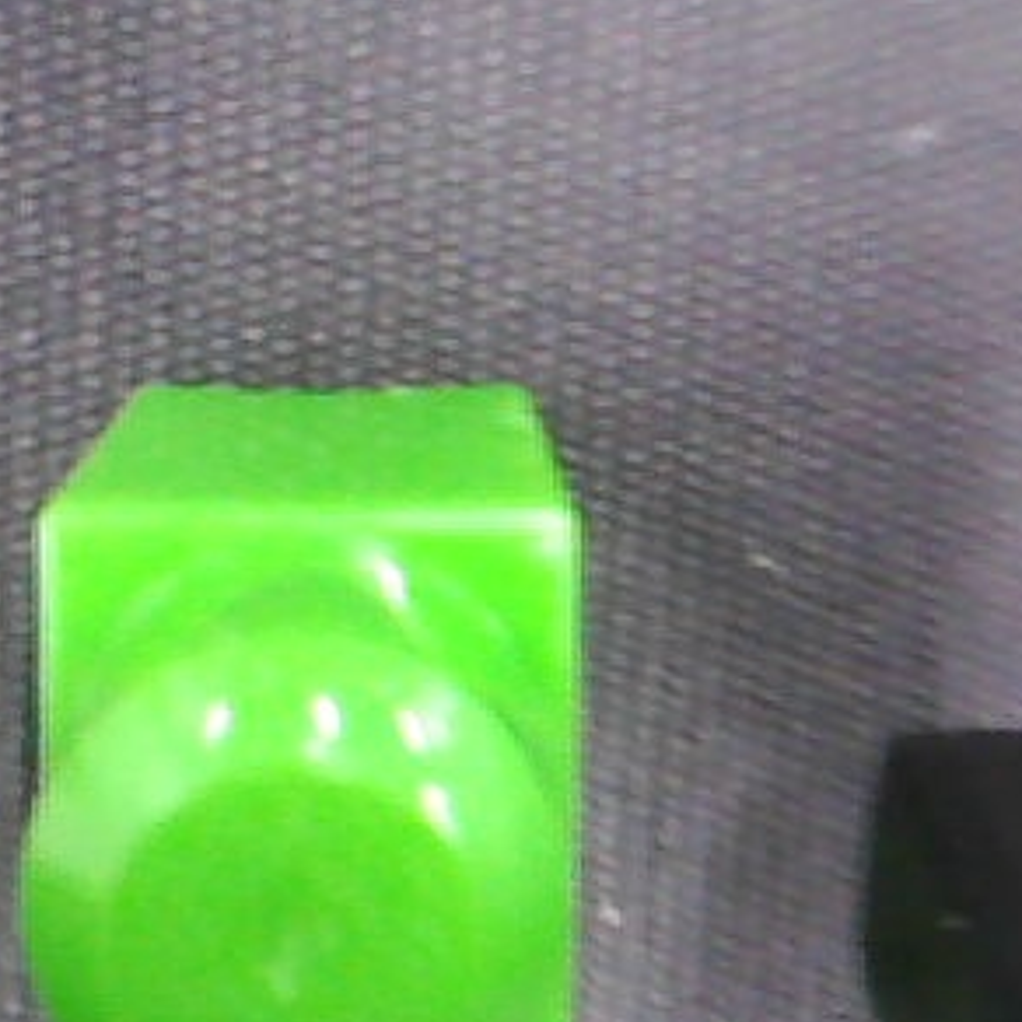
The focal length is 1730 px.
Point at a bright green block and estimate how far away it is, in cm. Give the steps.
Pixel: (302, 848)
Edges: (33, 827), (575, 827)
Apparent size = 575 - 33 = 542 px
Real size ≈ 2.9 cm
Depth = focal length · real size / apparent size = 1730 · 2.9 / 542 = 9.3 cm
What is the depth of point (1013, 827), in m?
0.091
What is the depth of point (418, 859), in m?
0.081
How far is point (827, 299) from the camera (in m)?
0.133
